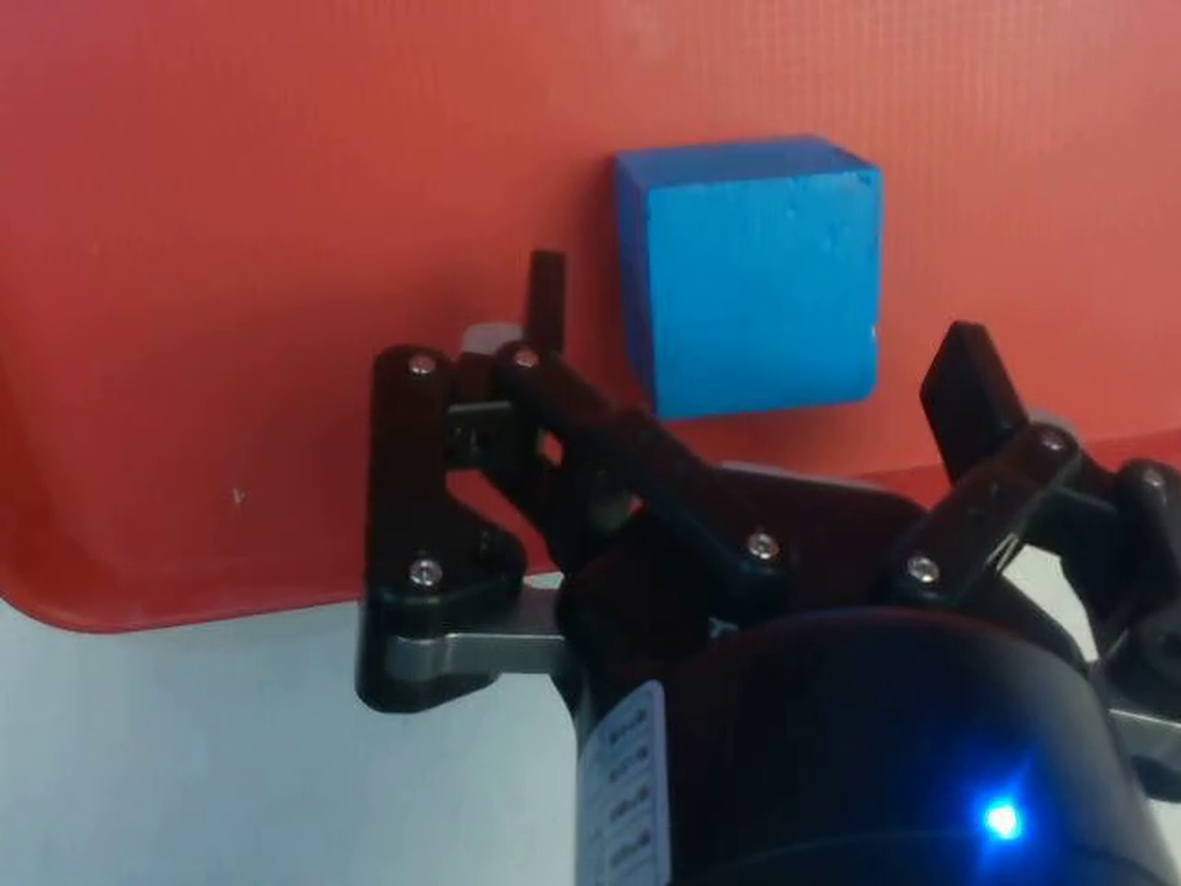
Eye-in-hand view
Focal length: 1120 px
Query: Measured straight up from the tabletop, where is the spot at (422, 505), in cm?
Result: 13.2
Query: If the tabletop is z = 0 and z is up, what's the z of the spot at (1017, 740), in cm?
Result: 19.1
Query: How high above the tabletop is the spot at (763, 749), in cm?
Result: 18.9
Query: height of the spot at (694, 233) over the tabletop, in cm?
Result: 5.1
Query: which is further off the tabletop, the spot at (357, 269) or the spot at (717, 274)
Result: spot at (717, 274)
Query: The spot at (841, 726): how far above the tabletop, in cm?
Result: 18.9
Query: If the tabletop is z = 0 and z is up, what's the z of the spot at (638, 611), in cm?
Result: 15.5
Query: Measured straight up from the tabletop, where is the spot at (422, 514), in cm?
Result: 13.4
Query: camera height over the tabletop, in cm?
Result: 27.8
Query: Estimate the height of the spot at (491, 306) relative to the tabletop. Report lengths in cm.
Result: 0.0
